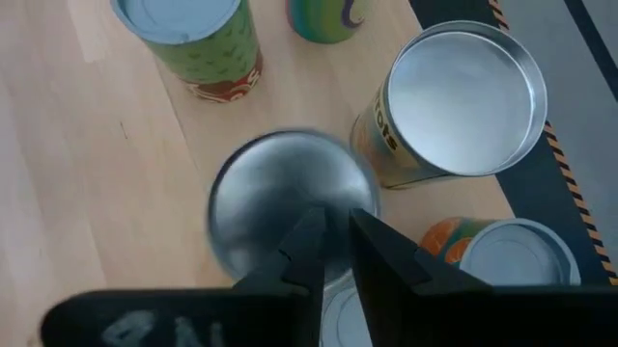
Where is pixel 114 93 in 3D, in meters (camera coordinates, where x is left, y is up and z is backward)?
(0.233, 0.093, -0.372)

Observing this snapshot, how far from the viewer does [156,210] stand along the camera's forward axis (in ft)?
1.170

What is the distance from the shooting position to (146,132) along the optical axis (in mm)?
367

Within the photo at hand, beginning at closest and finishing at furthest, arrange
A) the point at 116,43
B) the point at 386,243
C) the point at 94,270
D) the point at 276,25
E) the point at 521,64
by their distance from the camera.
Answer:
the point at 386,243, the point at 521,64, the point at 276,25, the point at 94,270, the point at 116,43

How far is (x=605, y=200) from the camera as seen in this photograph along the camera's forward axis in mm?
1245

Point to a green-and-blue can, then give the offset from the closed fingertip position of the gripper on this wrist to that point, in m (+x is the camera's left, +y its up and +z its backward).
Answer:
(328,14), offset (-0.003, 0.119, -0.090)

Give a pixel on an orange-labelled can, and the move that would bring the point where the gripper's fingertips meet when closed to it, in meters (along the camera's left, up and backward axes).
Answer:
[502, 255], offset (-0.094, -0.027, -0.058)

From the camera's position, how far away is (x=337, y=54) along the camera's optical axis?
23.2 cm

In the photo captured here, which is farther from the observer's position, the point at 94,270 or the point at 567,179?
the point at 567,179

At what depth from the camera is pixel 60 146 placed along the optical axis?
36.2 cm

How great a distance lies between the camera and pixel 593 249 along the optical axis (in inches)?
47.93

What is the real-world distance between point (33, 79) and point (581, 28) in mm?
1866

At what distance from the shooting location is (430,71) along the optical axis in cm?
13.0

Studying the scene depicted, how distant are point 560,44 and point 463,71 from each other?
164.8cm

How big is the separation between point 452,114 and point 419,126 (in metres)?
0.014

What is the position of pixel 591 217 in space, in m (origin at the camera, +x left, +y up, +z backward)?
(-1.131, -0.184, -1.234)

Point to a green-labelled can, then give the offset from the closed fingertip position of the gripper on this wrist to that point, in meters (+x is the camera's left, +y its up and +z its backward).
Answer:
[198, 39], offset (0.062, 0.081, -0.037)

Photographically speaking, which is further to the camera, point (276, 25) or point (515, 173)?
point (515, 173)

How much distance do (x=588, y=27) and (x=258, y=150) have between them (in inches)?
72.35

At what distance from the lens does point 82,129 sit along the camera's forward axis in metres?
0.366
